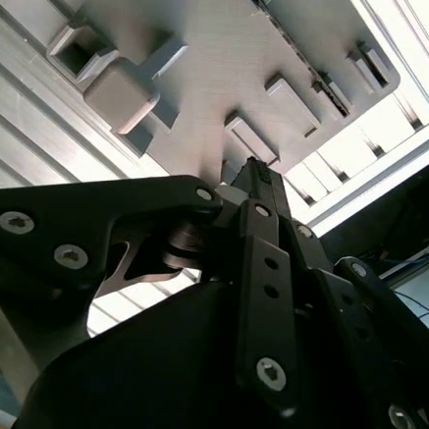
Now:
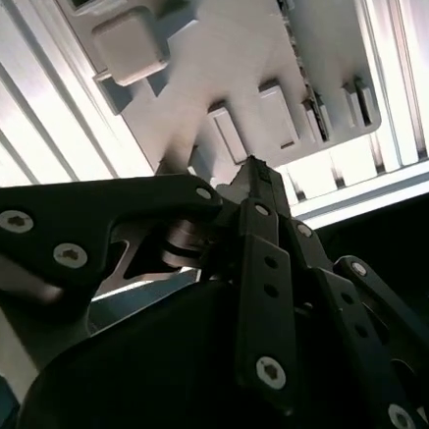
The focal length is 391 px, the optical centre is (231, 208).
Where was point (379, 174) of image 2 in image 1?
[417, 129]
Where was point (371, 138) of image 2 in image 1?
[397, 97]
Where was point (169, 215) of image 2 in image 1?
on the gripper
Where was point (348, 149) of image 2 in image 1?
[376, 115]
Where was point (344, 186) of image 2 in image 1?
[383, 153]
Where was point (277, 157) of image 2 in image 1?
[303, 147]
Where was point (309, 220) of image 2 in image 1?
[359, 197]
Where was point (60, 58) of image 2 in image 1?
[81, 122]
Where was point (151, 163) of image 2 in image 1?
hidden
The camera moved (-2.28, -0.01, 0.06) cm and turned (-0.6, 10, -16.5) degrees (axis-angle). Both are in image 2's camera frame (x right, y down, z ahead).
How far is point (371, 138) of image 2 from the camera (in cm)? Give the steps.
Match in image 1: (397, 97)
Lens distortion: small
With the camera's turn undone = (397, 97) rotated by (0.6, -10, 16.5) degrees = (346, 139)
Disparity in x = 346 - 371 = -25 px
Pixels from centre = 346 - 231 = 115 px
Depth = (focal length * move right - pixels from centre * move ahead) / disparity = (391 * (-2.28) - 115 * 0.06) / (-25) = (-891.48 - 6.9) / (-25) = -898.38 / (-25) = 35.9 cm
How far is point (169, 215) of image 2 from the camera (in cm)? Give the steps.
Match in image 1: it moves with the camera, so can't triangulate
Estimated depth ~ 10.5 cm
